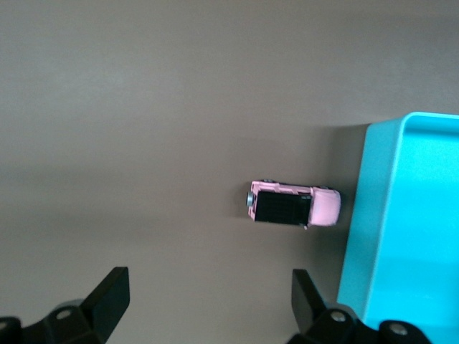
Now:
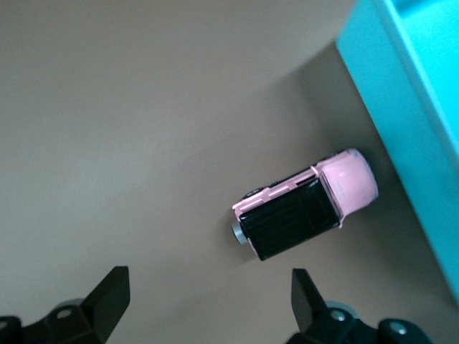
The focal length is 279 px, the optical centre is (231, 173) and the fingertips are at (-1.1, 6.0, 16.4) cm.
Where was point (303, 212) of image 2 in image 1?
[293, 209]
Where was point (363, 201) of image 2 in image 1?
[324, 222]
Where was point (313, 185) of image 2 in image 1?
[307, 198]
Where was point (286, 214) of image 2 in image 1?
[283, 205]
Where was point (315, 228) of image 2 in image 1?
[293, 221]
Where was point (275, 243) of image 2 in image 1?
[267, 216]
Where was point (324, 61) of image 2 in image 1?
[355, 132]
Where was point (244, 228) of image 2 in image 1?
[255, 199]
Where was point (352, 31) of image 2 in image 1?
[378, 128]
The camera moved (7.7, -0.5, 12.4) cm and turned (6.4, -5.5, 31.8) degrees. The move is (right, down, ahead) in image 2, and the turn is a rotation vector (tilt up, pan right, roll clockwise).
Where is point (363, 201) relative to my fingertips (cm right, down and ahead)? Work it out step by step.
Same point in image 1: (324, 222)
Lens distortion: small
Corrected for the turn = (324, 222) rotated by (-6.4, 5.5, -31.8) degrees = (377, 188)
Disparity in x = 377 − 363 = 14 px
Pixels from centre = 377 − 231 = 146 px
Depth = (focal length × move right − pixels from centre × move ahead) ÷ disparity = (279 × 7.7 − 146 × 12.4) ÷ 14 = (2148.3 − 1810.4) ÷ 14 = 337.9 ÷ 14 = 24.1 cm
Right of the camera = (x − centre x) × depth ÷ focal length = (363 − 231) × 24.1 ÷ 279 = 11.4 cm
Down from the camera = (y − centre y) × depth ÷ focal length = (201 − 173) × 24.1 ÷ 279 = 2.4 cm
Offset = (right, down, depth) − fingertips = (11.4, 2.4, 24.1) − (-1.1, 6.0, 16.4) = (12.5, -3.6, 7.7) cm
Would closing now pinch that exact spot? no
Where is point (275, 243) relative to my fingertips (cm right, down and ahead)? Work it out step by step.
Same point in image 1: (267, 216)
Lens distortion: small
Corrected for the turn = (267, 216) rotated by (-6.4, 5.5, -31.8) degrees = (321, 214)
Disparity in x = 321 − 275 = 46 px
Pixels from centre = 321 − 231 = 90 px
Depth = (focal length × move right − pixels from centre × move ahead) ÷ disparity = (279 × 7.7 − 90 × 12.4) ÷ 46 = (2148.3 − 1116) ÷ 46 = 1032.3 ÷ 46 = 22.4 cm
Right of the camera = (x − centre x) × depth ÷ focal length = (275 − 231) × 22.4 ÷ 279 = 3.5 cm
Down from the camera = (y − centre y) × depth ÷ focal length = (243 − 173) × 22.4 ÷ 279 = 5.6 cm
Offset = (right, down, depth) − fingertips = (3.5, 5.6, 22.4) − (-1.1, 6.0, 16.4) = (4.6, -0.4, 6.0) cm
Would closing now pinch that exact spot? no
